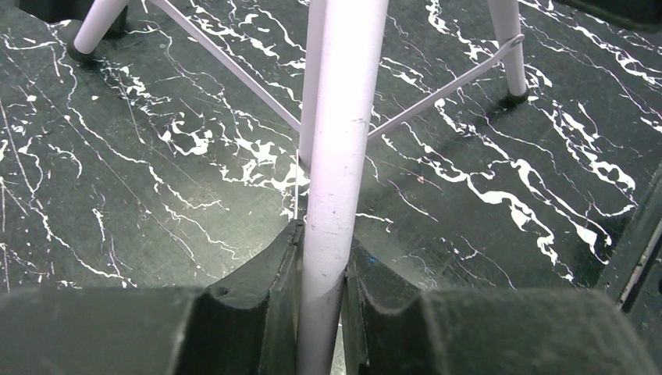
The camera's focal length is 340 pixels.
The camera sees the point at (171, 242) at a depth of 9.8 inches.
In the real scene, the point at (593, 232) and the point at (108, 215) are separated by 15.8 inches, point to point.
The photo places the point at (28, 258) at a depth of 9.2 inches.
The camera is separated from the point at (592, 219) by 11.7 inches.
